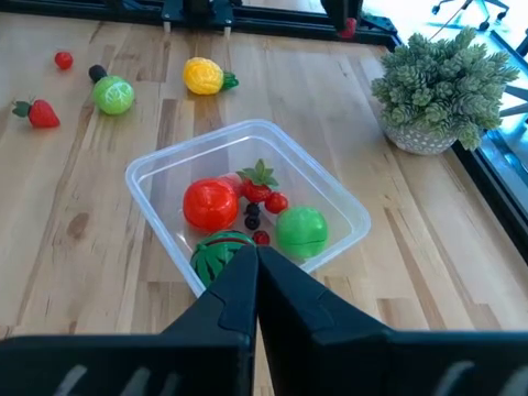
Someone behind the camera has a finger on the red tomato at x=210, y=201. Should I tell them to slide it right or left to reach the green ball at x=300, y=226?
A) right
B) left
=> A)
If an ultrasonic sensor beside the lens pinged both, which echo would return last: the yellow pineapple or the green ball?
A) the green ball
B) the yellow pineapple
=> B)
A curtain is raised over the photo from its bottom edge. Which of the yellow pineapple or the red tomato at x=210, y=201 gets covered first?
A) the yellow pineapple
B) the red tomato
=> B)
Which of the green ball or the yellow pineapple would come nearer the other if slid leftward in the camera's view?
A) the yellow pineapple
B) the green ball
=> B)
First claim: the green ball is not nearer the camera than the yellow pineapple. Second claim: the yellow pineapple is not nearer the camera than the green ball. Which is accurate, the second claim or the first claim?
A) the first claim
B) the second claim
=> B)
